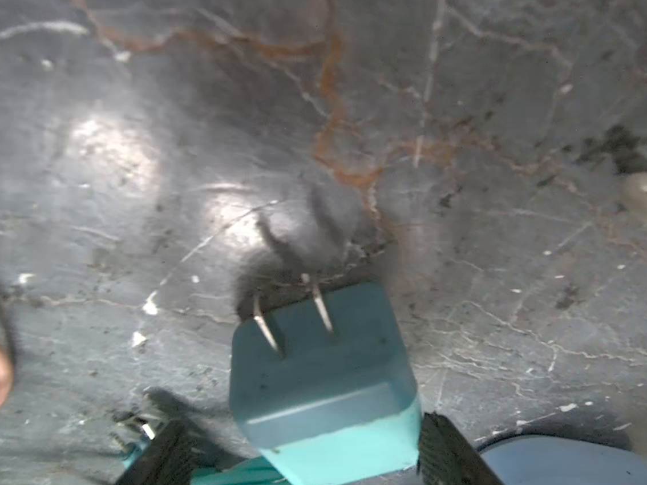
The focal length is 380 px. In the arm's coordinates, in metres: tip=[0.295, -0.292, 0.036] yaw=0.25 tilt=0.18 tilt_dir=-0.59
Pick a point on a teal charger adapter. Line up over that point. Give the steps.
Teal charger adapter: at (323, 384)
Spot straight below the gripper: (305, 442)
Offset right in the picture ≈ 0.004 m
Offset up in the picture ≈ 0.022 m
Picture right, in the arm's axes = (cos(yaw), sin(yaw)) = (cos(0.25), sin(0.25)) = (0.969, 0.247)
Picture up, in the arm's axes = (-sin(yaw), cos(yaw)) = (-0.247, 0.969)
Move = offset right × picture right + offset up × picture up = 0.004 × (0.969, 0.247) + 0.022 × (-0.247, 0.969) = (-0.002, 0.022) m
Target = tip + move = (0.295, -0.292) + (-0.002, 0.022) = (0.293, -0.270) m
Distance to move = √((-0.002)² + 0.022²) = 0.022 m
Lined up already (within 0.02 m)? 0.022 ≥ 0.02, so no
